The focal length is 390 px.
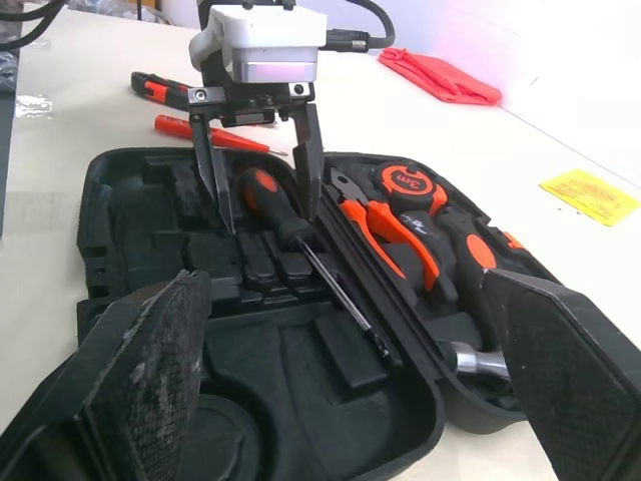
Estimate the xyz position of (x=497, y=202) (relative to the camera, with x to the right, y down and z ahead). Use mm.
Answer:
(198, -43, 438)

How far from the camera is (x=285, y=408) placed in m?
0.167

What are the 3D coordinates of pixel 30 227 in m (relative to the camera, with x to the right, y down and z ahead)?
(-0.174, -0.008, 0.236)

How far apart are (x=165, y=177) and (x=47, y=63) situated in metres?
0.266

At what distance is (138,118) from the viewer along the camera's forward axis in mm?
377

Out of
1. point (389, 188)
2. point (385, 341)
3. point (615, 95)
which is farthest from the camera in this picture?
point (615, 95)

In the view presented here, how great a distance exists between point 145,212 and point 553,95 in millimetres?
739

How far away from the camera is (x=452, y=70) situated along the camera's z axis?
80.0 cm

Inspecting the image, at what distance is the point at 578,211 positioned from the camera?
0.479 m

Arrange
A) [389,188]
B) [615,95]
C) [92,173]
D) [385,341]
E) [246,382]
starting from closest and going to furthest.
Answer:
[246,382]
[385,341]
[92,173]
[389,188]
[615,95]

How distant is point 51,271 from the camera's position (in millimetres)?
215

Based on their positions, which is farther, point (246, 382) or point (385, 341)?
point (385, 341)

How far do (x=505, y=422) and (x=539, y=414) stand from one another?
128 mm

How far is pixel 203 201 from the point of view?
0.858 ft

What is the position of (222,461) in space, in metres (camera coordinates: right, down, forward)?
(-0.037, 0.083, 0.148)

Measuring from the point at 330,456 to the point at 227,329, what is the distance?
0.074 meters

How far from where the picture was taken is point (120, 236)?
237mm

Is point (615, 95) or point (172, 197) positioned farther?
point (615, 95)

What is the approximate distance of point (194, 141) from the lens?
236 mm

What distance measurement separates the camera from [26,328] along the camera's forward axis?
187 mm

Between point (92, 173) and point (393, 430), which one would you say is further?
point (92, 173)

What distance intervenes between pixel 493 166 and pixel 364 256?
0.352 metres

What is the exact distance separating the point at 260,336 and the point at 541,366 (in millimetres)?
138
